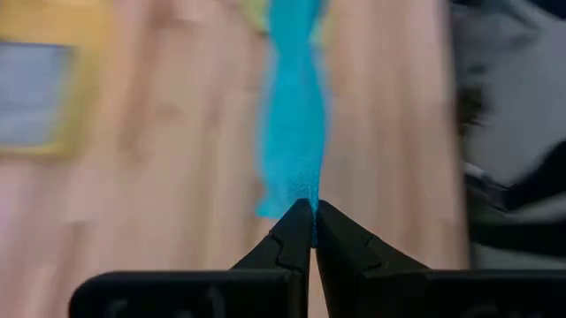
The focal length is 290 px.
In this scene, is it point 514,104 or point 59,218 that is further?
point 514,104

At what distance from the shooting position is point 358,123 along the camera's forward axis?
44.2 centimetres

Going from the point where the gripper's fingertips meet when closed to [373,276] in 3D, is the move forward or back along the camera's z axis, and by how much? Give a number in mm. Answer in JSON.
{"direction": "back", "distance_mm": 56}

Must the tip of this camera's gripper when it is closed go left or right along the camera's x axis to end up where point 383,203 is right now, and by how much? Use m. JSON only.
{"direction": "right", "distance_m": 0.132}

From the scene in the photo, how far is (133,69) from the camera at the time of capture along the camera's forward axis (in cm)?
41.4

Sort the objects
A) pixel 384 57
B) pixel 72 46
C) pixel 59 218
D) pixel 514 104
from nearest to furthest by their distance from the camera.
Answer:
pixel 59 218 → pixel 72 46 → pixel 384 57 → pixel 514 104

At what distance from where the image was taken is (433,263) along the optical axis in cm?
40.3

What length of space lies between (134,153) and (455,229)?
1.545 ft

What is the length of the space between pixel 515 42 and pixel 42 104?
6.740ft

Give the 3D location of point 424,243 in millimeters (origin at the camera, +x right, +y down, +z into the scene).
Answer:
(200, 117, 409)

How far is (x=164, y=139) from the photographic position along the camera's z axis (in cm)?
39.6

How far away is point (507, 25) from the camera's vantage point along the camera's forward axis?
5.119 ft

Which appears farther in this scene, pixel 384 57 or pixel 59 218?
pixel 384 57

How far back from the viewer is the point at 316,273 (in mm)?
378

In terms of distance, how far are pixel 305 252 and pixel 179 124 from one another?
378mm

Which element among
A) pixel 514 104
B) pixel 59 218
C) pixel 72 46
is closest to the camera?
pixel 59 218

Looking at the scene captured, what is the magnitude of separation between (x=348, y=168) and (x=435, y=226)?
0.502 ft

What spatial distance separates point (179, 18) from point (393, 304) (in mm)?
505

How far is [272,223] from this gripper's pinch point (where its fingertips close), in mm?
286

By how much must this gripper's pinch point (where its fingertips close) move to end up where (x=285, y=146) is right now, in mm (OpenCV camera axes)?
(-10, -27, 29)

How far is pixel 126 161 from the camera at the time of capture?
382 mm

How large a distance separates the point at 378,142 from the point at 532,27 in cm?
185.4

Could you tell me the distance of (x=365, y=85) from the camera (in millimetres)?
461

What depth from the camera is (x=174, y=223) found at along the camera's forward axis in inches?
14.59

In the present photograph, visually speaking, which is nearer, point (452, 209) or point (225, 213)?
point (225, 213)

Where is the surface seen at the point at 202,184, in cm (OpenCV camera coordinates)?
(-11.3, 3.1, 38.8)

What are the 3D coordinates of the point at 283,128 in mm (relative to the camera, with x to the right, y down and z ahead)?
(-1, -16, 140)
